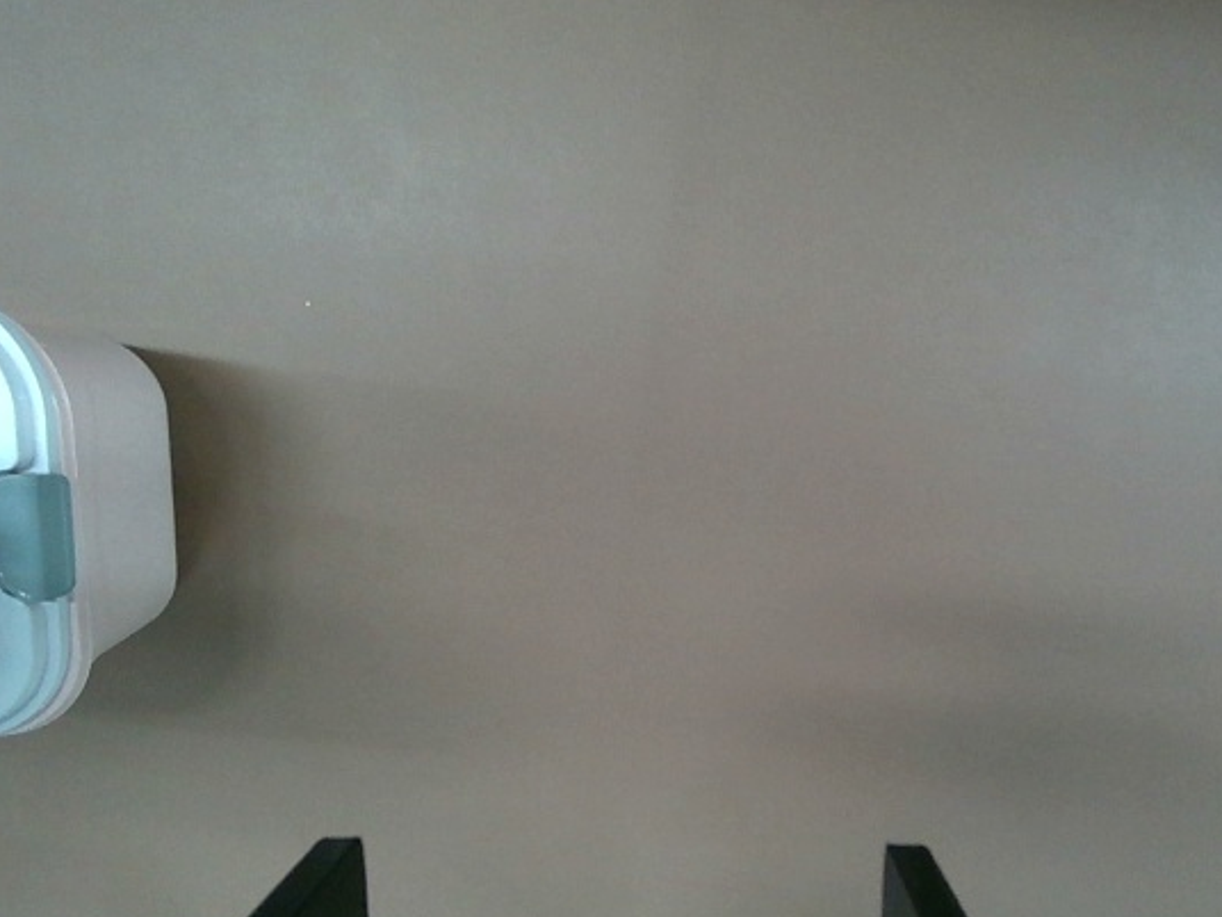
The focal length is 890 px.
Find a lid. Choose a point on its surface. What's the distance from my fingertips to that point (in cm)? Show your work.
Where the fingertips would meet: at (633, 867), depth ≈ 16.4 cm
Lid: at (14, 507), depth ≈ 43.2 cm
Forward = object depth − fingertip depth = 43.2 − 16.4 = 26.8 cm
Right of the fingertips ≈ -32.4 cm
Down from the fingertips ≈ -7.9 cm
Distance = √(forward² + right² + down²) = √(26.8² + (-32.4)² + (-7.9)²) = 42.8 cm
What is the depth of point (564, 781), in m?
0.640
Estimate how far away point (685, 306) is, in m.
0.565
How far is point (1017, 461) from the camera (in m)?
0.585
